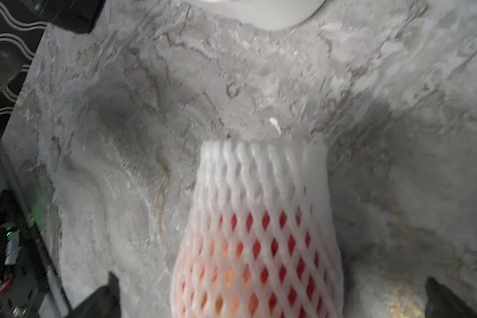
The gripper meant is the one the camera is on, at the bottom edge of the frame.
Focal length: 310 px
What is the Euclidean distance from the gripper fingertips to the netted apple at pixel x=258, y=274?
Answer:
Approximately 30mm.
